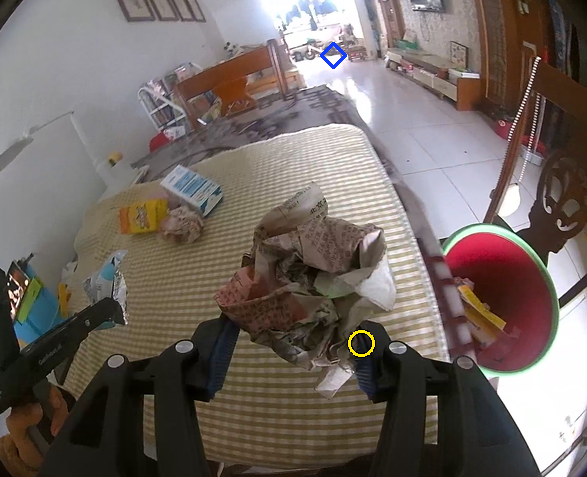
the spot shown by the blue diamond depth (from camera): 402.2 cm
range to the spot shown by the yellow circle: 8.2 cm
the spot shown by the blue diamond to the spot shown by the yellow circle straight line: 567.0 cm
